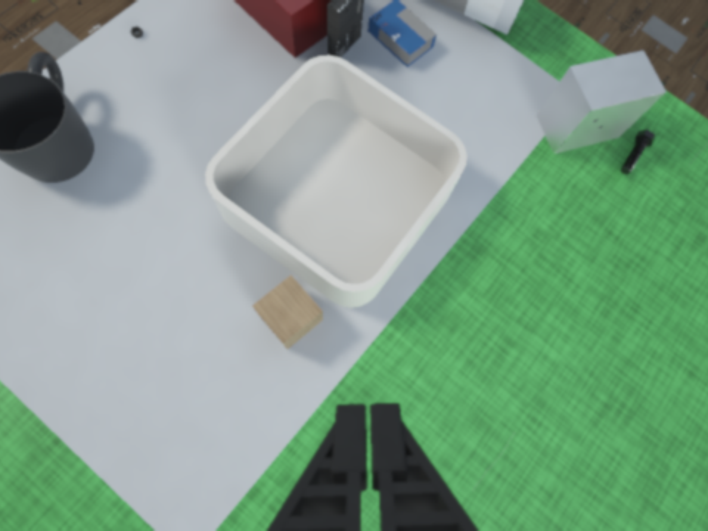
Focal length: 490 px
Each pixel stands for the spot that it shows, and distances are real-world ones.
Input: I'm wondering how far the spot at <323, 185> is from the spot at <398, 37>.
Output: 6.6 inches
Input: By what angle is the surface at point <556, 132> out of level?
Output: 90°
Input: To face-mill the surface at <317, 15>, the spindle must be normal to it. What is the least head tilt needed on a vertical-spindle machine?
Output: 90°
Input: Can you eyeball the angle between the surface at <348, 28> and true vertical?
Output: 0°
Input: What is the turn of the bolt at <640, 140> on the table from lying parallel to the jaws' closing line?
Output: 53°
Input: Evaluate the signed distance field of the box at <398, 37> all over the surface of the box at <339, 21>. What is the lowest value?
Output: 0.4 inches
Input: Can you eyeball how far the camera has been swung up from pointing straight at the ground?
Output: 17°
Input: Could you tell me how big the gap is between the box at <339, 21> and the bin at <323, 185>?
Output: 1.6 inches
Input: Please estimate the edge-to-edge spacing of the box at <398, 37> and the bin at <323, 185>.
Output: 2.7 inches
